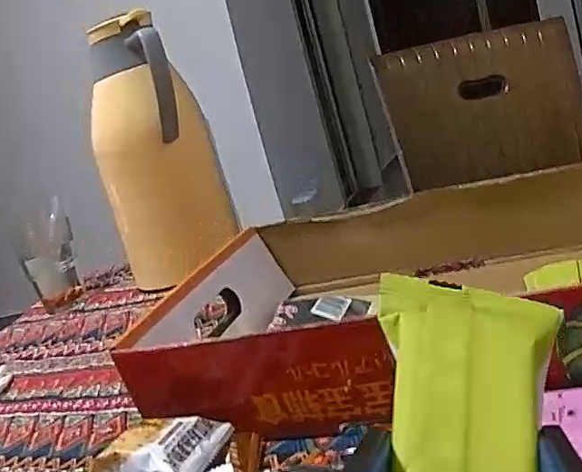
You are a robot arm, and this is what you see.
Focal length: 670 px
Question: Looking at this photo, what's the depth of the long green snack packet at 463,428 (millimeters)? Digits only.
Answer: 126

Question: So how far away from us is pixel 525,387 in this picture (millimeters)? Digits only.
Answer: 133

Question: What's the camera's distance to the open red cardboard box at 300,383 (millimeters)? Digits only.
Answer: 352

